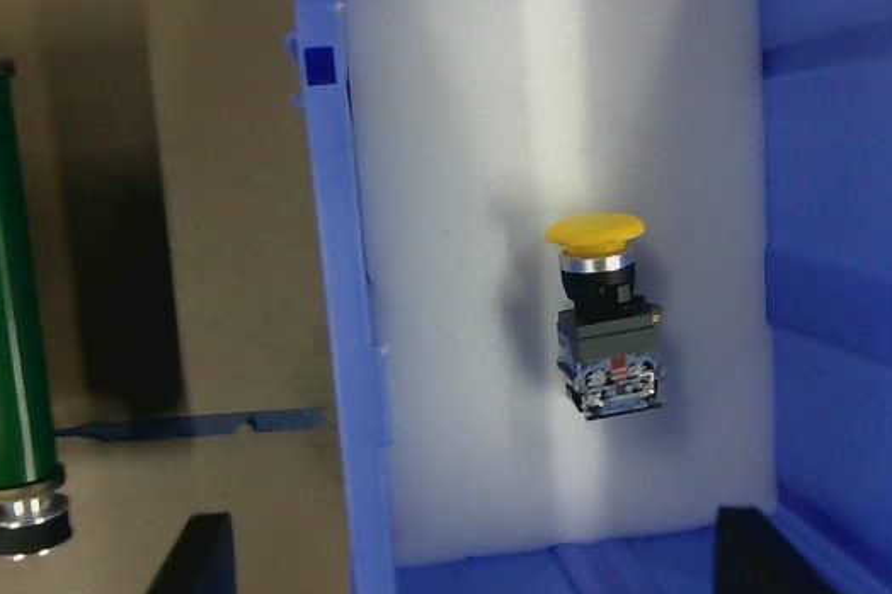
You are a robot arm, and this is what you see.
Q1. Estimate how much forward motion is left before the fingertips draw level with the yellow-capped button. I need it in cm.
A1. 15.2cm

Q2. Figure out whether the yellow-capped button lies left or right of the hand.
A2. right

